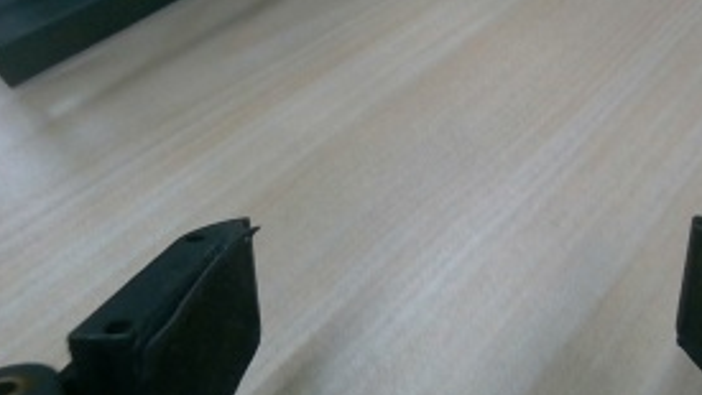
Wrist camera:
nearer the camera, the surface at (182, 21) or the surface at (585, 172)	surface at (585, 172)
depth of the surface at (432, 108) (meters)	0.161
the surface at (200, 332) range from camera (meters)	0.078
